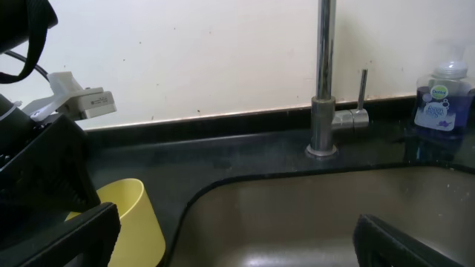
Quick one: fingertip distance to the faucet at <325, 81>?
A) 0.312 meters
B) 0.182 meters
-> A) 0.312 meters
